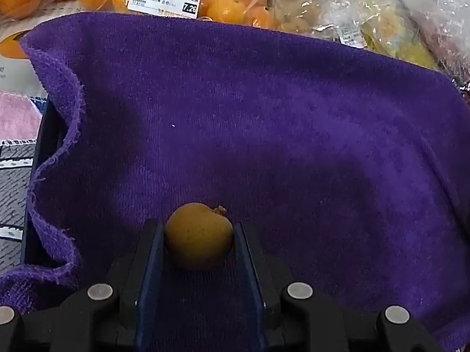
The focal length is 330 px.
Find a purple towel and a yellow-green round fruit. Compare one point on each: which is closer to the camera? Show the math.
Purple towel: at (357, 160), depth ~ 19.2 cm
Yellow-green round fruit: at (198, 234), depth ~ 11.6 cm
Depths: 11.6 < 19.2
Closer to the camera: yellow-green round fruit
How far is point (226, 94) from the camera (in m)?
0.20
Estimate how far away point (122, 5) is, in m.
0.23
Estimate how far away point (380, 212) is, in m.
0.17
